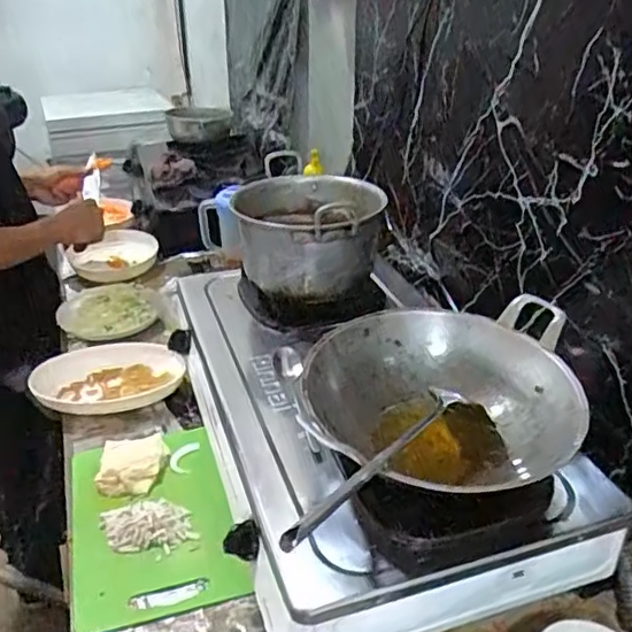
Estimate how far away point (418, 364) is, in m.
0.660
